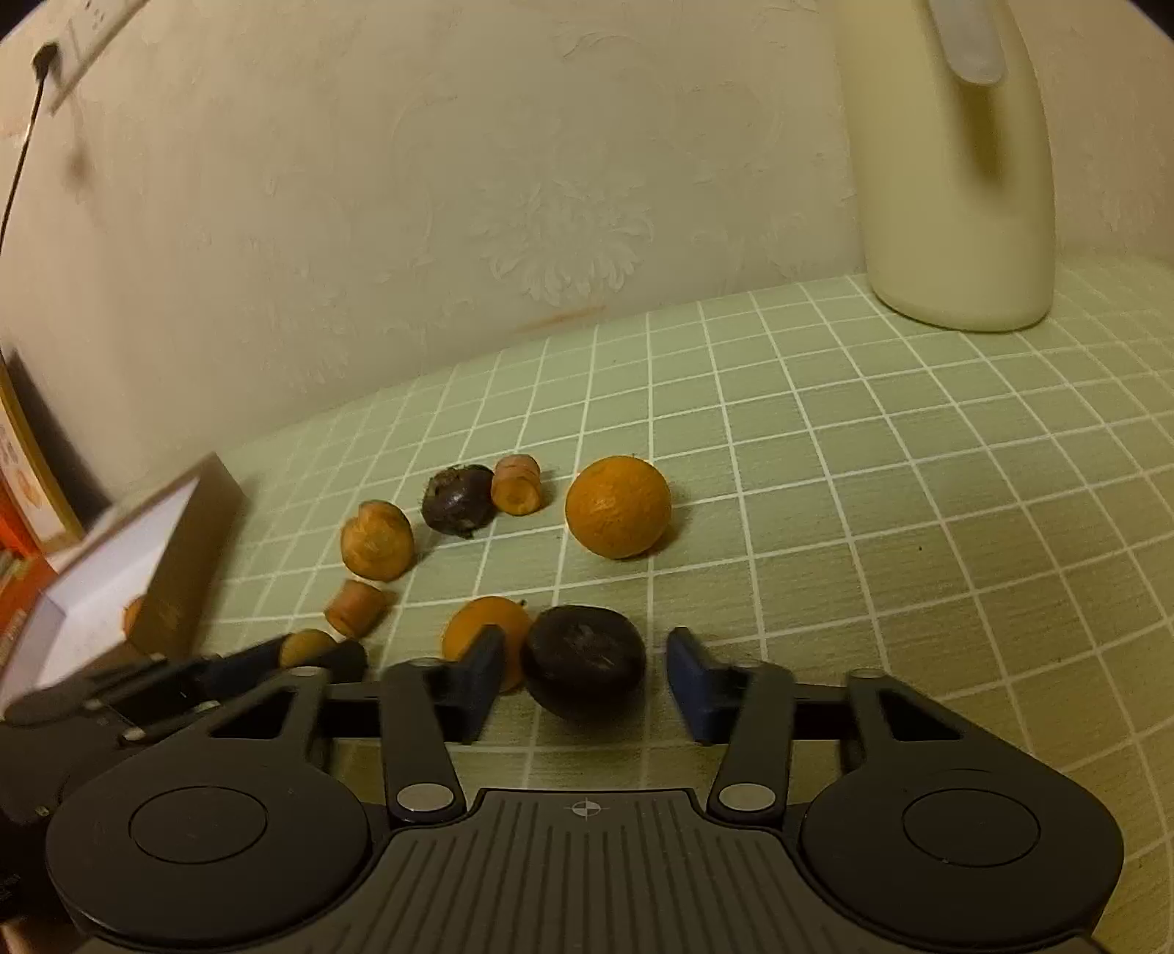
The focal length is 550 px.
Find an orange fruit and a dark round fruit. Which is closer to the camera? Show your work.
Orange fruit: pixel (617, 505), depth ≈ 19.5 cm
Dark round fruit: pixel (580, 654), depth ≈ 13.2 cm
Depths: 13.2 < 19.5
Answer: dark round fruit
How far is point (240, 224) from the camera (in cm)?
35.8
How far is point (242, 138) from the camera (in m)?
0.305
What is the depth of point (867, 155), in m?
0.232
